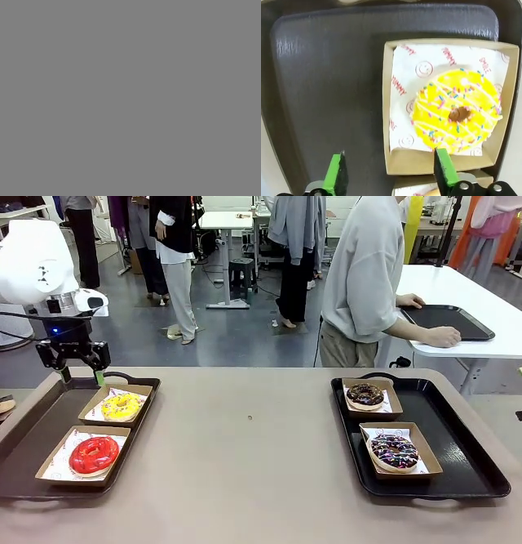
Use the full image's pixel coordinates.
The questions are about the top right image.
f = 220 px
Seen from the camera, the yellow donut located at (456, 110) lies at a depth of 21.8 centimetres.
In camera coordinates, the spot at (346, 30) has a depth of 21.6 centimetres.
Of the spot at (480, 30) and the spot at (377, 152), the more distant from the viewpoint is the spot at (377, 152).
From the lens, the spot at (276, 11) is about 19.6 centimetres away.
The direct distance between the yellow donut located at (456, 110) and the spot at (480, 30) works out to 9.2 centimetres.
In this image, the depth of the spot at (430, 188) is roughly 26.6 centimetres.
